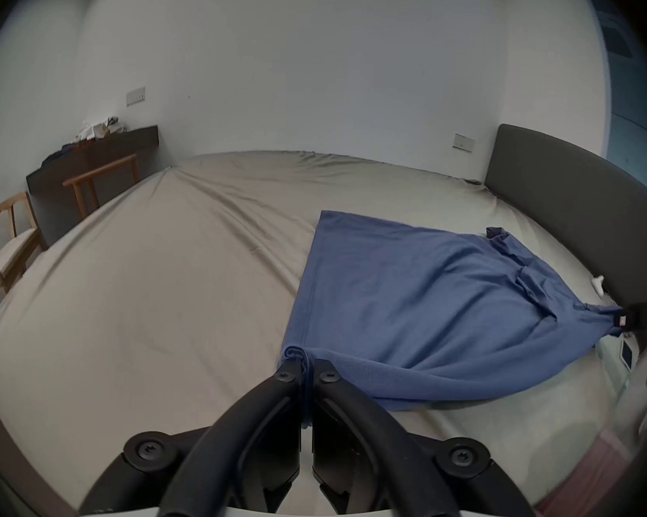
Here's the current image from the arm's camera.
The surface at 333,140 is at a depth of 120.9 centimeters.
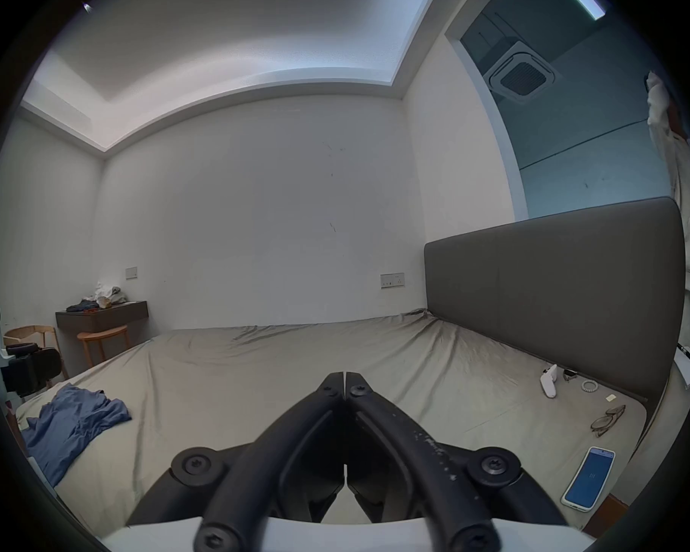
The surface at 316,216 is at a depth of 146.5 centimeters.
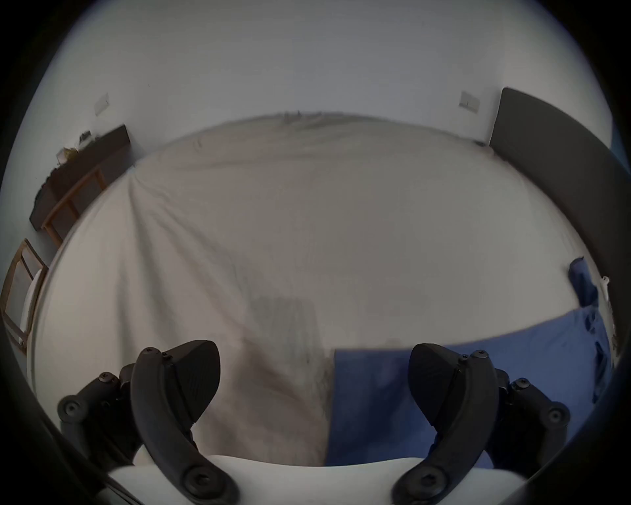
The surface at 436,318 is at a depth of 13.2 centimeters.
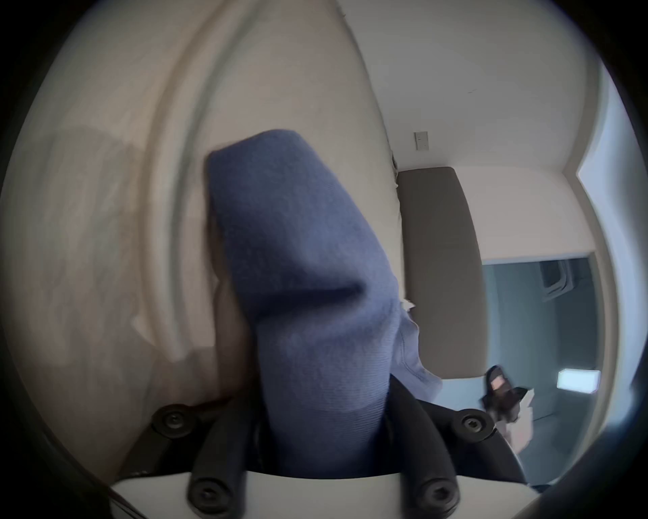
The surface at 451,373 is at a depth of 77.5 centimeters.
